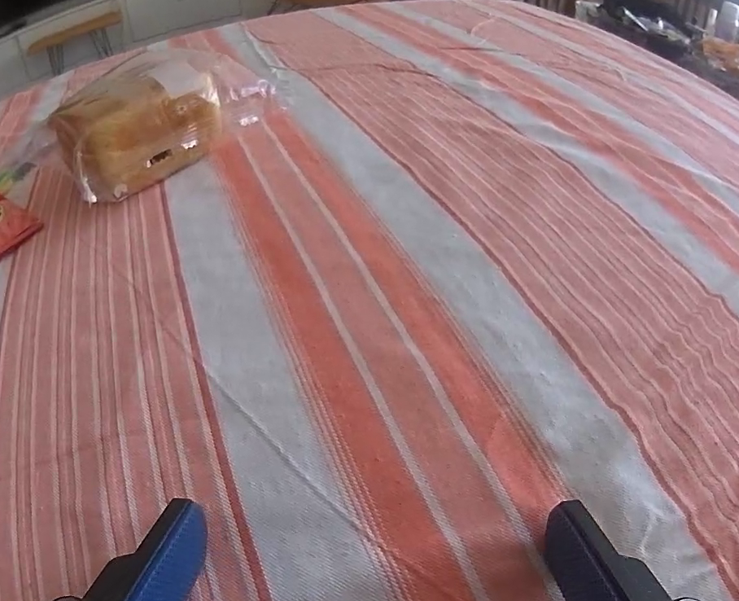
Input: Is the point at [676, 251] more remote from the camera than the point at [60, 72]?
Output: Nope
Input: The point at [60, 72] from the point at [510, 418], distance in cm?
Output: About 278.7 cm
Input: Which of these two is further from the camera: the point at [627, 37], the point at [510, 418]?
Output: The point at [627, 37]
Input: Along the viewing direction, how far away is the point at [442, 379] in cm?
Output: About 14.4 cm
